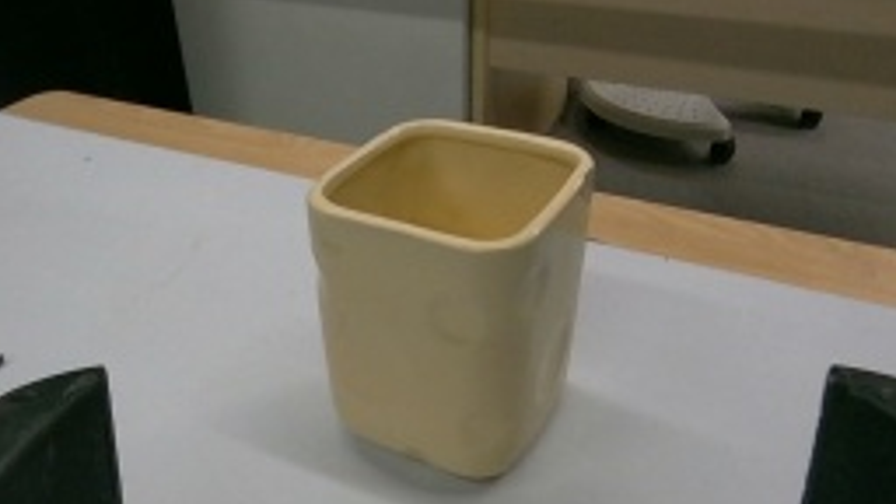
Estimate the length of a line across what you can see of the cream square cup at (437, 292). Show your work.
Actual span ~ 12.9 cm
Opposite edges: (417, 460), (459, 124)
Span in pixels = sqrt((459 - 417)**2 + (460 - 124)**2) = 339 px
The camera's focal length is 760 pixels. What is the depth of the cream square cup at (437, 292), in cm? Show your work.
Distance = focal length * actual span / span in pixels = 760 * 12.9 / 339 = 28.9 cm
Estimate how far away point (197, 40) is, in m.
1.753
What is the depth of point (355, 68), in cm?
162.1
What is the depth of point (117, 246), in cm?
44.8
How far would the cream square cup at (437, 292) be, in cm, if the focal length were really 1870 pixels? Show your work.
Distance = focal length * actual span / span in pixels = 1870 * 12.9 / 339 = 71.2 cm
